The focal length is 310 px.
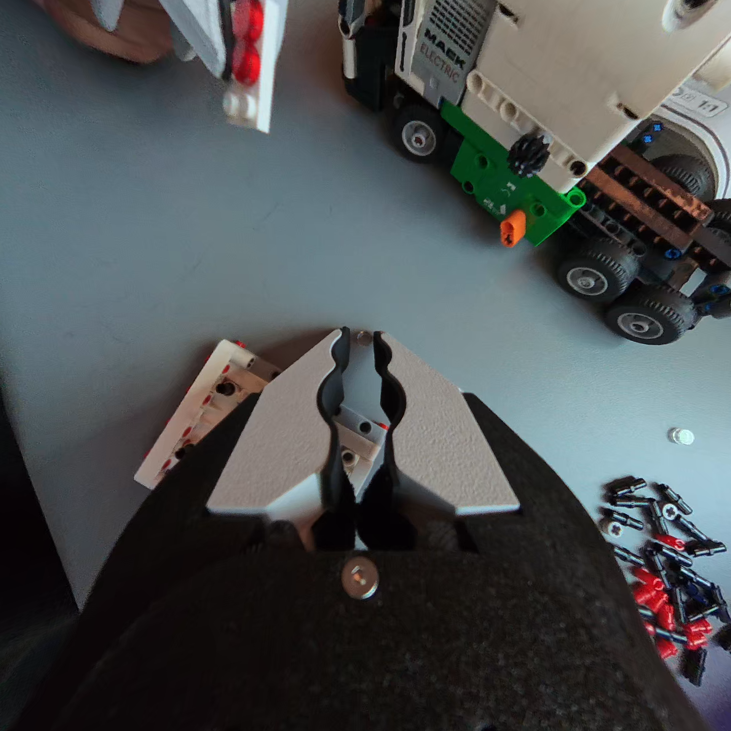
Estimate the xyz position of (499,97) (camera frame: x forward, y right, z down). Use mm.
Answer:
(110, 48, -96)

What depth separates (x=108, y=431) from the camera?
0.483ft

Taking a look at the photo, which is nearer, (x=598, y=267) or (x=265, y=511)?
(x=265, y=511)

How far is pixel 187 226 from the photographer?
15.9 centimetres

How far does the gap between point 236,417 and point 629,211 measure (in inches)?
6.99

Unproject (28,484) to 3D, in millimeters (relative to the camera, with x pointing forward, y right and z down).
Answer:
(143, -158, 56)

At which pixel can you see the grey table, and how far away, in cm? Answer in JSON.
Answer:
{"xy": [198, 237], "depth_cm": 15.9}

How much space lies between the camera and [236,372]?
144mm

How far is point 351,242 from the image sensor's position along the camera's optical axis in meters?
0.161

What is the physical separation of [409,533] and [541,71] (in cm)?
18.1

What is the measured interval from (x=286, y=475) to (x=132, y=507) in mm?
125

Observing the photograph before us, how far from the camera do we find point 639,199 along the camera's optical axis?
133 mm

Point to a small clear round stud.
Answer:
(364,337)

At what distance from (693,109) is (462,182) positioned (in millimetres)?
118

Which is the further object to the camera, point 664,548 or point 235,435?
point 664,548

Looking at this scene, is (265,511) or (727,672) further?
(727,672)

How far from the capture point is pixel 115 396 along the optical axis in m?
0.149

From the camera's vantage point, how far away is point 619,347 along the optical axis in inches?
6.29

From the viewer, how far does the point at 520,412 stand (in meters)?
0.155

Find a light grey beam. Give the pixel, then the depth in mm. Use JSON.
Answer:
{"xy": [205, 403], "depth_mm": 140}
